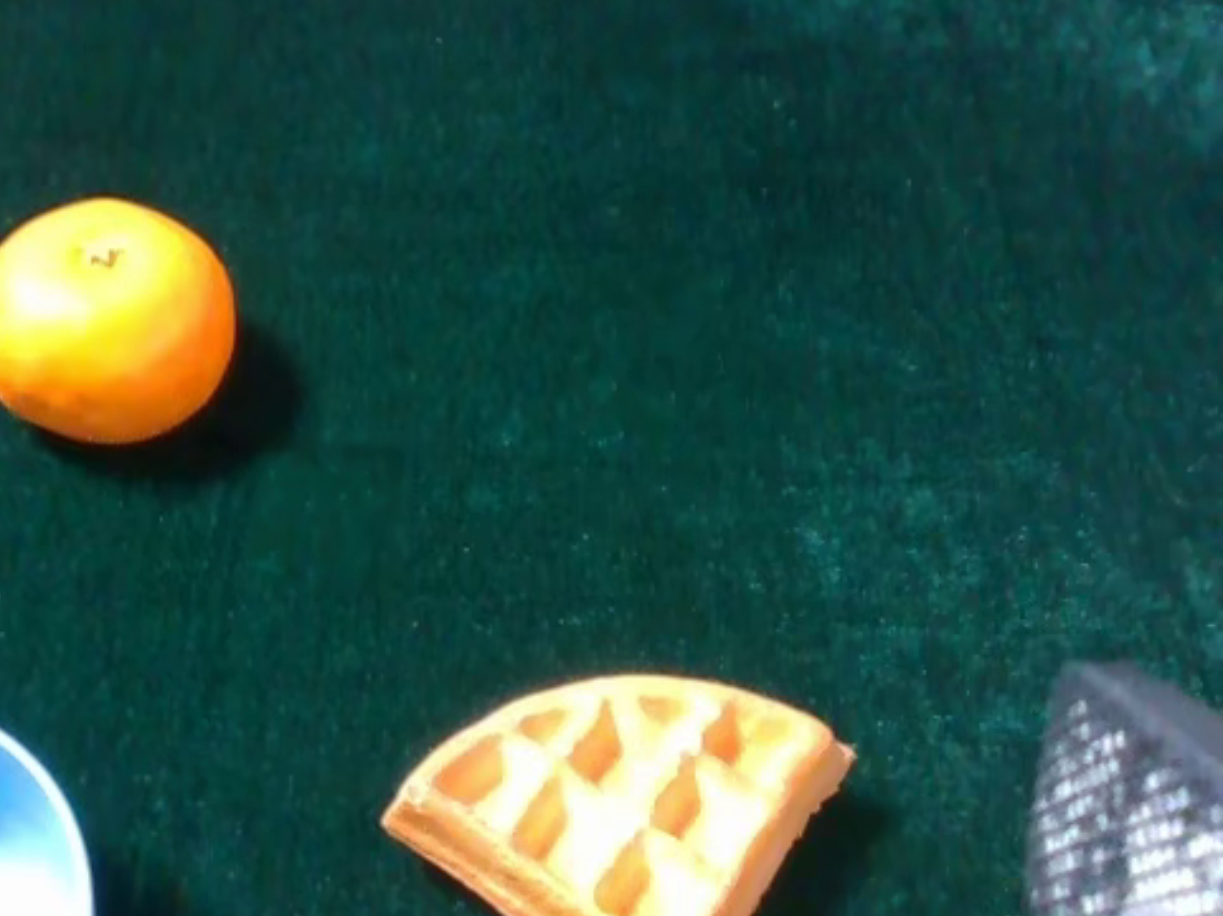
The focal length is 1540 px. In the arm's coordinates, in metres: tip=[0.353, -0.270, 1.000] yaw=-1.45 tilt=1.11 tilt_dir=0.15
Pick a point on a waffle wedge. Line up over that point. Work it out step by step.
Waffle wedge: at (630, 823)
Spot straight below the gripper: below the image
Offset right in the image ≈ 0.042 m
Offset up in the image ≈ 0.103 m
Image right, in the arm's axes = (cos(yaw), sin(yaw)) = (cos(-1.45), sin(-1.45)) = (0.121, -0.993)
Image up, in the arm's axes = (-sin(yaw), cos(yaw)) = (0.993, 0.121)
Move = offset right * image right + offset up * image up = 0.042 * (0.121, -0.993) + 0.103 * (0.993, 0.121) = (0.107, -0.029) m
Target = tip + move = (0.353, -0.270) + (0.107, -0.029) = (0.460, -0.299) m
Distance to move = sqrt(0.107^2 + (-0.029)^2) = 0.111 m
Already lined up (within 0.02 m)? 0.111 >= 0.02, so no
